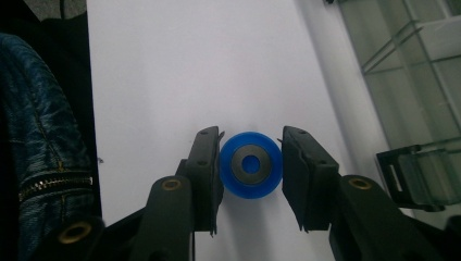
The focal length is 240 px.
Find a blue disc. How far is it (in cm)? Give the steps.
Pixel: (250, 160)
Endpoints: (251, 132), (251, 198)
Span in the image = 198 - 132 = 66 px
Actual span ≈ 2.6 cm
Distance = focal length * actual span / span in the image = 240 * 2.6 / 66 = 9.5 cm
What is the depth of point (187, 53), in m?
0.13
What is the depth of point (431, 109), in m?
0.09
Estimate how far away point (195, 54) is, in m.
0.13
